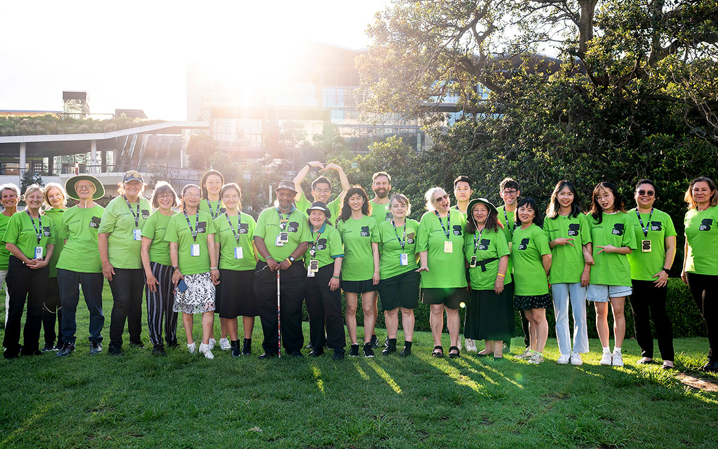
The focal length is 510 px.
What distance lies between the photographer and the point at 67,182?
6.20 meters

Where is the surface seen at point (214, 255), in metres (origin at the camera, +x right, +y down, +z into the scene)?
(-1.66, 0.36, 5.90)

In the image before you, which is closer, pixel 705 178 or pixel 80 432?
pixel 80 432

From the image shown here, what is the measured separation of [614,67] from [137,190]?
8.07m

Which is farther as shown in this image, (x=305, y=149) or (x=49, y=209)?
(x=305, y=149)

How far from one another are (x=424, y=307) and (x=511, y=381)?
15.6 feet

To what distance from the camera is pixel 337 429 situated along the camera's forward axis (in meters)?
3.68

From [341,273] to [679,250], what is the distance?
8.20 m

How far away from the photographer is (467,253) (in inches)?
235

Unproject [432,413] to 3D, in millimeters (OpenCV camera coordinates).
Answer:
(565, 1464, 3969)

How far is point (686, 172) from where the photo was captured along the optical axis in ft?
29.0

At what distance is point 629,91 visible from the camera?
31.5 ft

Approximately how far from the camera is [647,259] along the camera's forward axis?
18.4 ft

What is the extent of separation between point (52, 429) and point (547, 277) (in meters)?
4.95

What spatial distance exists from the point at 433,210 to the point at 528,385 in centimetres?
225

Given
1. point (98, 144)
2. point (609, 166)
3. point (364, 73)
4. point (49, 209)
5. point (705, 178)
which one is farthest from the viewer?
point (98, 144)

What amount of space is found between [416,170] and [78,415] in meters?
9.34

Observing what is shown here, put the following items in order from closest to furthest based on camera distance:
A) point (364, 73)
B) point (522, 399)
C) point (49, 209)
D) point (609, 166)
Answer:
point (522, 399) < point (49, 209) < point (609, 166) < point (364, 73)

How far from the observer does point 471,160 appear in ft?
36.1

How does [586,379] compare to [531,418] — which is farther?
[586,379]

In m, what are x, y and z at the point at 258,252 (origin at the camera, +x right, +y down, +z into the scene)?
(-1.16, 0.32, 5.91)

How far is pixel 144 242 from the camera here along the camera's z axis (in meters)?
5.82

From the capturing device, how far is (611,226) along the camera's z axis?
5.63 meters
